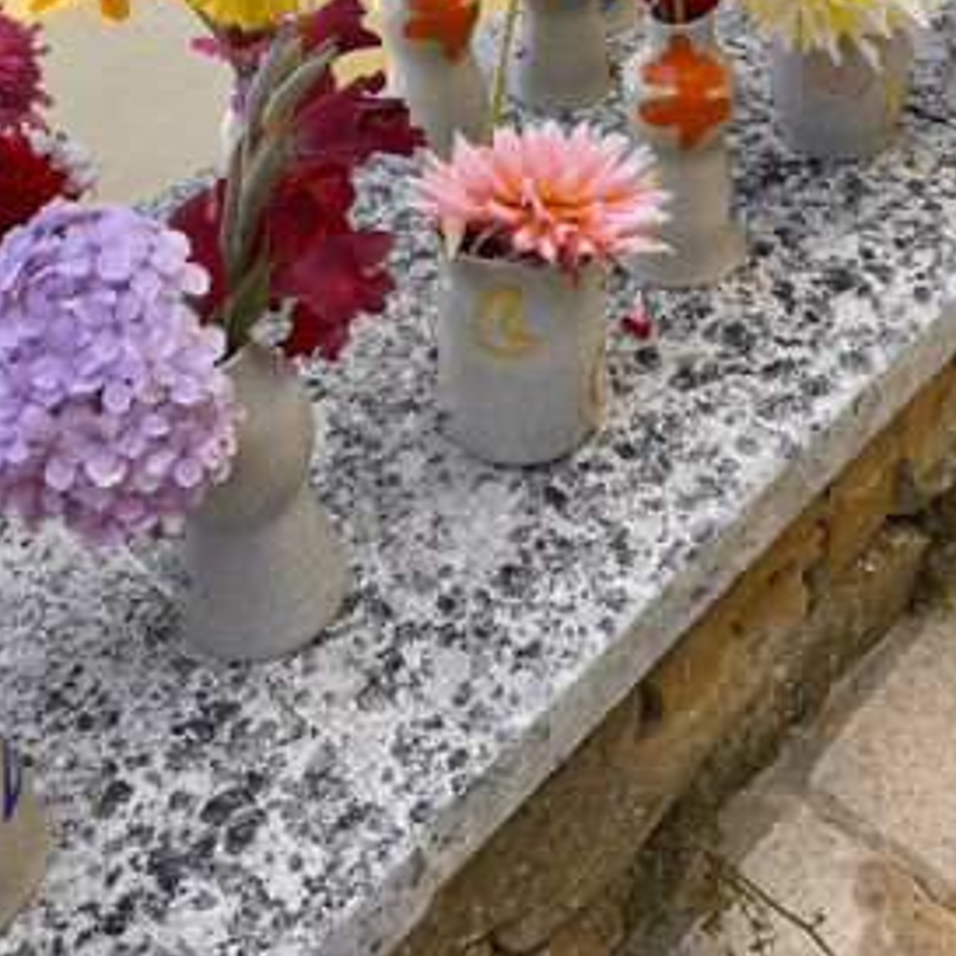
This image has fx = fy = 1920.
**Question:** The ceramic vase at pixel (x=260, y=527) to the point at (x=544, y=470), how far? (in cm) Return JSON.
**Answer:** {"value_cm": 16.3}

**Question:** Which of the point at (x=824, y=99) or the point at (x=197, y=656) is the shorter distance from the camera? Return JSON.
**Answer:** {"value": "point at (x=197, y=656)"}

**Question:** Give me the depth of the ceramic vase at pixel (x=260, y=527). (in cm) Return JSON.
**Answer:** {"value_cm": 77.3}

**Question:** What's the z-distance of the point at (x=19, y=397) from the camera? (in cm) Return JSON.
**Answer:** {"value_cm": 65.1}

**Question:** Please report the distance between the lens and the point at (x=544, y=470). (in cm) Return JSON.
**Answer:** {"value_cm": 88.9}

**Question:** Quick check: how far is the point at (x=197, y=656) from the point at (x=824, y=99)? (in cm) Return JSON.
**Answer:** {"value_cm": 44.5}

